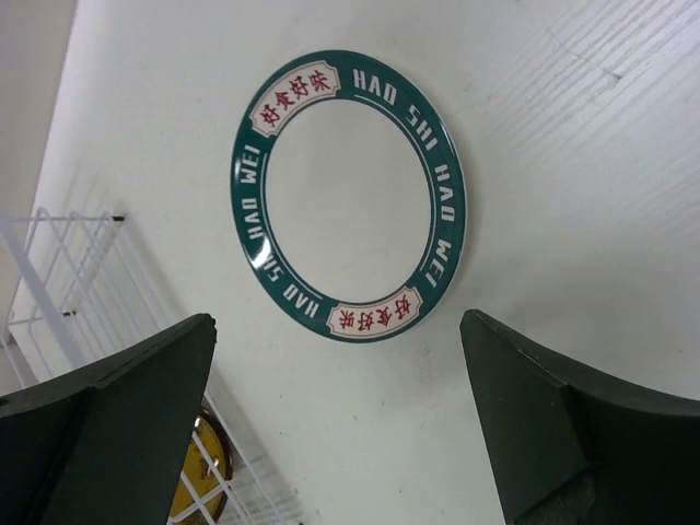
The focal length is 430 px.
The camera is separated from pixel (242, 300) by 37.4 centimetres.
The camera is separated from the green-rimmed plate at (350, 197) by 28.2 centimetres.
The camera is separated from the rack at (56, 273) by 59.7 centimetres.
